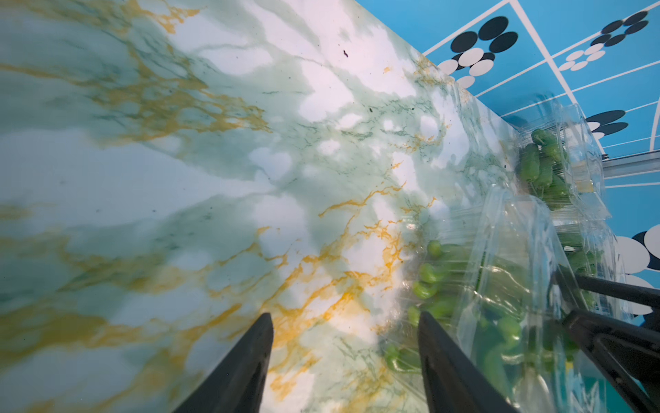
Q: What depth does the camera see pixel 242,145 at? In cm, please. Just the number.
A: 11.3
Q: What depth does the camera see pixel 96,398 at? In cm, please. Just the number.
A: 7.3
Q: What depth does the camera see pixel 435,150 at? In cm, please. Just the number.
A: 22.0
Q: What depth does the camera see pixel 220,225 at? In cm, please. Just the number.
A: 10.1
